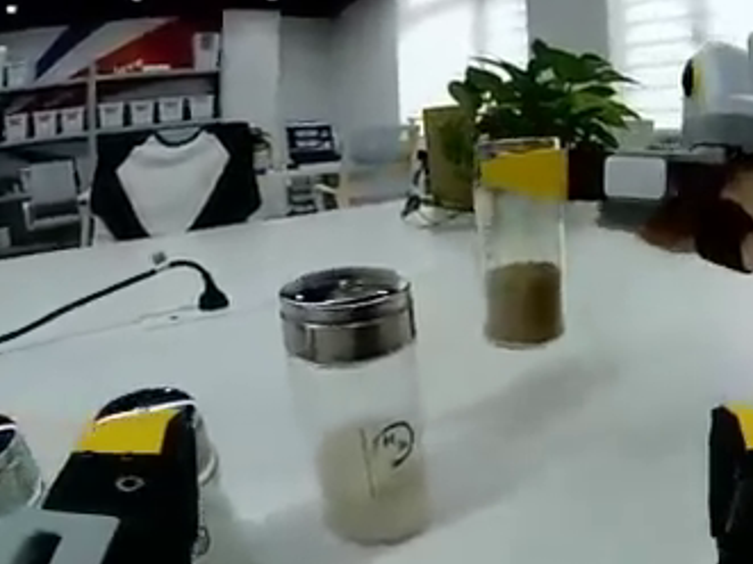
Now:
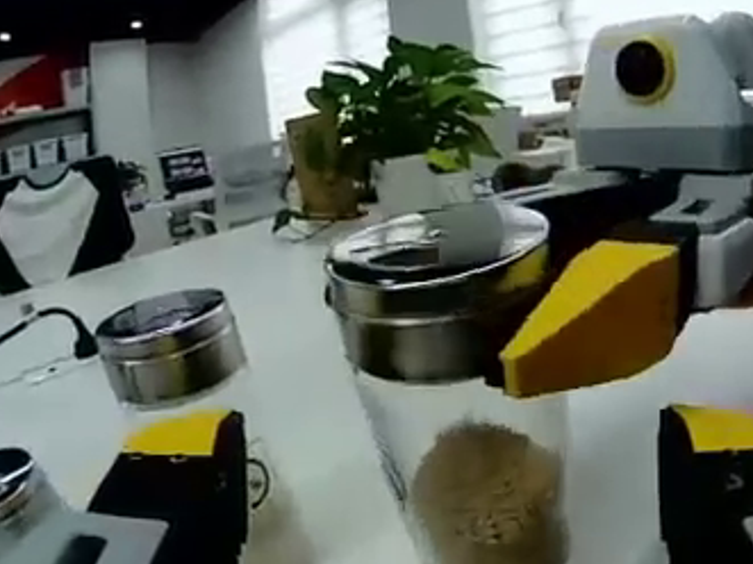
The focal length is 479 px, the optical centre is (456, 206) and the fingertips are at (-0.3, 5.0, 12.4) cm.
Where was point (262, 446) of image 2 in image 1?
[412, 411]
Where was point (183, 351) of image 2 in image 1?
[366, 322]
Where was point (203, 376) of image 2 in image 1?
[378, 346]
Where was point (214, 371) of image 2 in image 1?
[388, 343]
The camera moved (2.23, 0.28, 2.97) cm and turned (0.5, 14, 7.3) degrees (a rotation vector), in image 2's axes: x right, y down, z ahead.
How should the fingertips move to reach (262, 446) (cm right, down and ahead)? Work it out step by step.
In image 1: (412, 411)
Lens distortion: too large to triangulate
Estimated depth ≈ 15.1 cm
Right of the camera ≈ -7.2 cm
Down from the camera ≈ 8.9 cm
From the fingertips = (right, down, depth) − fingertips = (-7.2, 8.9, 15.1) − (-0.3, 5.0, 12.4) = (-6.9, 3.9, 2.7) cm
Would the fingertips close on that exact spot? no
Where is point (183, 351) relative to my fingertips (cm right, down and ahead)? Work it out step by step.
In image 1: (366, 322)
Lens distortion: too large to triangulate
Estimated depth ≈ 13.1 cm
Right of the camera ≈ -8.8 cm
Down from the camera ≈ 4.7 cm
From the fingertips = (right, down, depth) − fingertips = (-8.8, 4.7, 13.1) − (-0.3, 5.0, 12.4) = (-8.5, -0.3, 0.7) cm
Would the fingertips close on that exact spot? no
